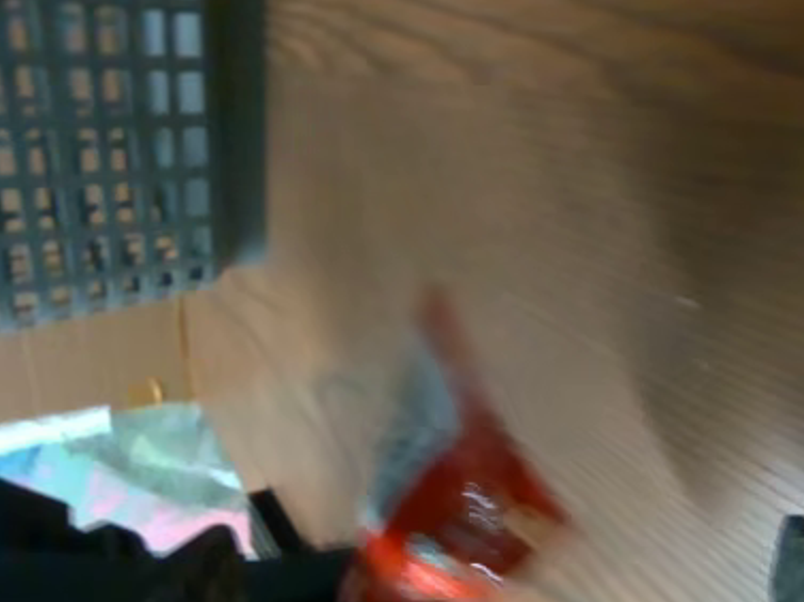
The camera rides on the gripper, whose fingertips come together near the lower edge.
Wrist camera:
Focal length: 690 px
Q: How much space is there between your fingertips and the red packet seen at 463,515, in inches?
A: about 0.6 in
